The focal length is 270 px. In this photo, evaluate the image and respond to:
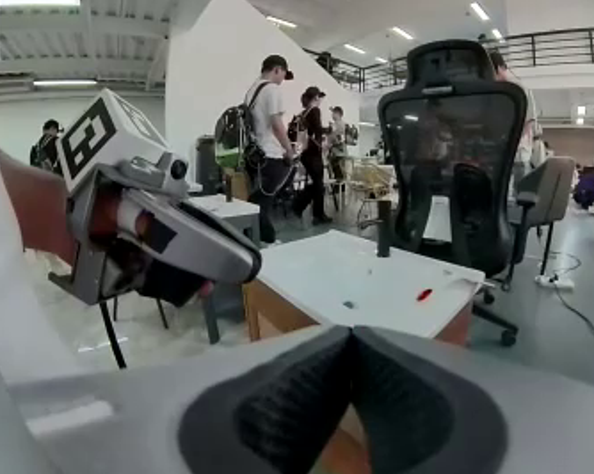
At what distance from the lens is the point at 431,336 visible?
0.448 m

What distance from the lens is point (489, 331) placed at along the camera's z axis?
40.99 inches

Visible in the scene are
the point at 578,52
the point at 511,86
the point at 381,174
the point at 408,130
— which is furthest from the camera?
the point at 578,52

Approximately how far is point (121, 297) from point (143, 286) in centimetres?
242.4

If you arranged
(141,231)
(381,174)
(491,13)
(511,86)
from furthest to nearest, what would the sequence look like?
1. (491,13)
2. (381,174)
3. (511,86)
4. (141,231)

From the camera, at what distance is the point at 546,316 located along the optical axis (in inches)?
40.54

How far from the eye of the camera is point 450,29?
461.7 centimetres

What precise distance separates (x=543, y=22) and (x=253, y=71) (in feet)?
19.804

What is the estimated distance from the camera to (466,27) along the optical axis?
14.270 ft

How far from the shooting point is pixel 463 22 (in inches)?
170.40

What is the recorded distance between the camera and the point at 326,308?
1.905 ft

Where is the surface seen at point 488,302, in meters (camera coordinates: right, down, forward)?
(1.006, 0.392, 1.228)

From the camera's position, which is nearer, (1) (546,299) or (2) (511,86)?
(2) (511,86)

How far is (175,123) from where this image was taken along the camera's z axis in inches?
122.50

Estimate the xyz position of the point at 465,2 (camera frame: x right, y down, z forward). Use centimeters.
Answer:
(352.2, -514.4, 381.0)

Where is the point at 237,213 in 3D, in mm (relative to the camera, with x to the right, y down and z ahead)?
(-354, -132, 1613)

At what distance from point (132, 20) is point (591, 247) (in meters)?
5.829

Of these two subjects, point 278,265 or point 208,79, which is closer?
point 278,265

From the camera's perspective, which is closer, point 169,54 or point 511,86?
point 511,86

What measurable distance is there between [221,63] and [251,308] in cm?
370.6

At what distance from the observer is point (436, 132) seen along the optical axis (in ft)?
2.551

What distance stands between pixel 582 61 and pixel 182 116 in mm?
7214

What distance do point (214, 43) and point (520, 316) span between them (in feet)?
14.370
